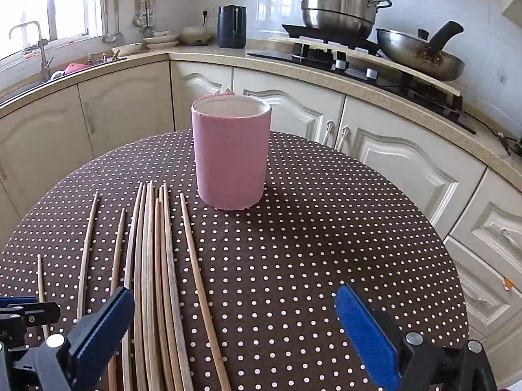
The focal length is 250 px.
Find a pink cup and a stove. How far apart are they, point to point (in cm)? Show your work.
Pink cup: at (230, 124), depth ≈ 22.1 cm
Stove: at (408, 87), depth ≈ 57.3 cm
Difference in the image plane ≈ 63.9 cm
Depth difference = 57.3 - 22.1 = 35.2 cm
Total distance = √(difference in the image plane² + depth difference²) = √(63.9² + 35.2²) = 73.0 cm
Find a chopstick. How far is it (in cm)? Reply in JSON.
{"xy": [221, 370], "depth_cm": 15.2}
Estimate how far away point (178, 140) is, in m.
0.410
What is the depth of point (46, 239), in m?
0.240
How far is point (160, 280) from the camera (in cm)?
20.6
